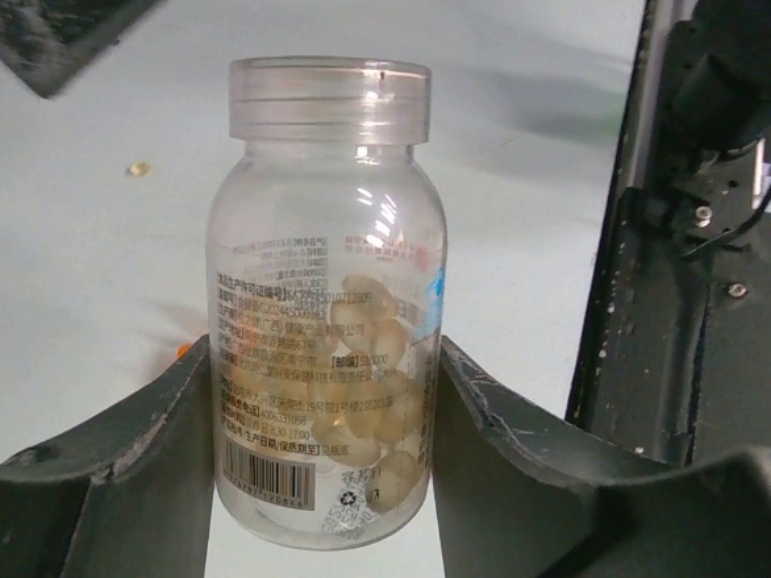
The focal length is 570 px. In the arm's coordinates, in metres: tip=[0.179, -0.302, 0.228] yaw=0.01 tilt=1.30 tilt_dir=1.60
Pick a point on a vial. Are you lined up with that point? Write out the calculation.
Vial: pixel (328, 223)
Where the gripper would land if lowered straight down: (332, 349)
Offset right in the picture ≈ 0.004 m
Offset up in the picture ≈ 0.004 m
Picture right, in the arm's axes = (cos(yaw), sin(yaw)) = (cos(0.01), sin(0.01)) = (1.000, 0.010)
Picture up, in the arm's axes = (-sin(yaw), cos(yaw)) = (-0.010, 1.000)
Move = offset right * picture right + offset up * picture up = 0.004 * (1.000, 0.010) + 0.004 * (-0.010, 1.000) = (0.004, 0.004) m
Goal = tip + move = (0.179, -0.302) + (0.004, 0.004) = (0.183, -0.298) m
Distance to move = sqrt(0.004^2 + 0.004^2) = 0.006 m
Lined up (within 0.02 m)? 0.006 < 0.02, so yes
